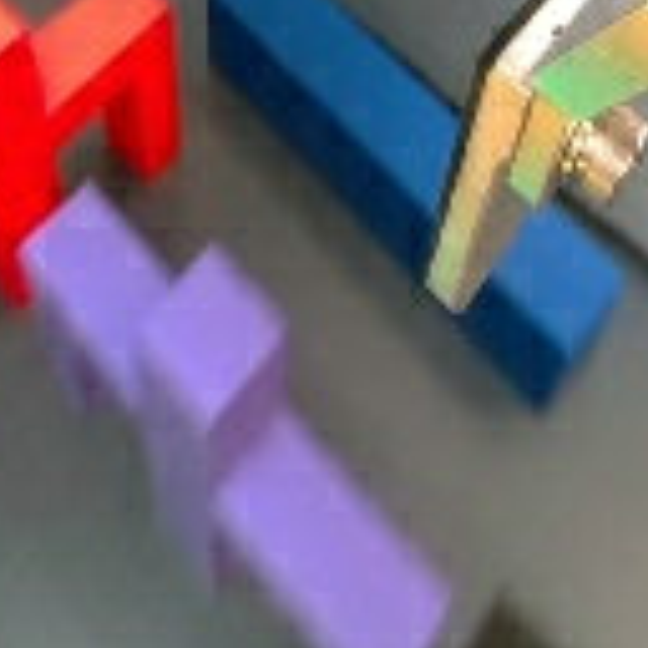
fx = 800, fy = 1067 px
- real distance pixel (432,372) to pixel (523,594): 3 inches.
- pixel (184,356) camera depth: 8 inches.
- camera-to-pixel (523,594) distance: 12 inches.
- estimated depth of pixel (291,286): 13 inches.
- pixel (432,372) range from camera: 13 inches.
